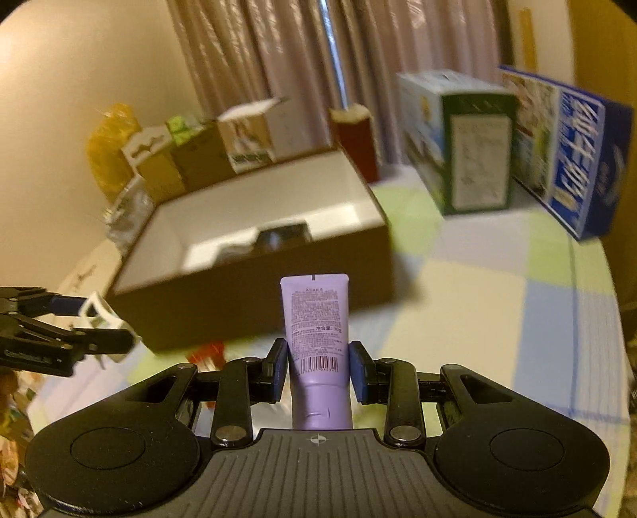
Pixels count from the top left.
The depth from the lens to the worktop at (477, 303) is 0.321 m.
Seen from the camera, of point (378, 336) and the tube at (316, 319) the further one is point (378, 336).
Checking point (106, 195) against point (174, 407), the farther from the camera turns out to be point (106, 195).
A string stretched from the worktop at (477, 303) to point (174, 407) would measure 0.343 m.
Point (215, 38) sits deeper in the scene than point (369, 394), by 1.205 m.
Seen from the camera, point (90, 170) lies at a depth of 1.268 m.
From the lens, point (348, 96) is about 1.263 m away.
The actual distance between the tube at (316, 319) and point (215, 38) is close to 1.965 m.
